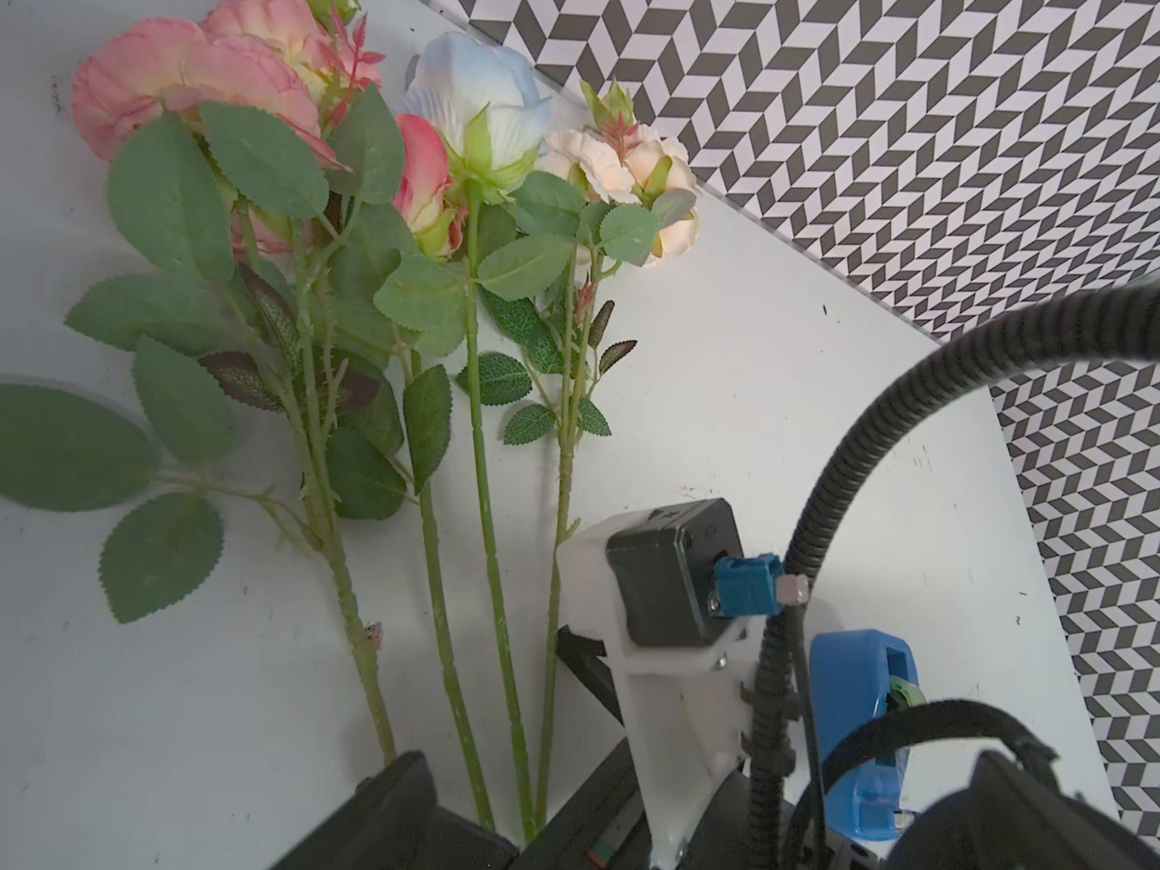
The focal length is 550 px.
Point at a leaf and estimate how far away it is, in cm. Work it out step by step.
Pixel: (35, 441)
Endpoints: (21, 504), (38, 386)
Size in pixels = √((38 − 21)² + (504 − 386)²) = 119 px
Physical size ≈ 3.8 cm
Depth = focal length × physical size ÷ size in pixels = 550 × 3.8 ÷ 119 = 17.6 cm
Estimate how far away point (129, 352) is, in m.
0.208
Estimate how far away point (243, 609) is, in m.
0.206
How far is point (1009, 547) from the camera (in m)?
0.682
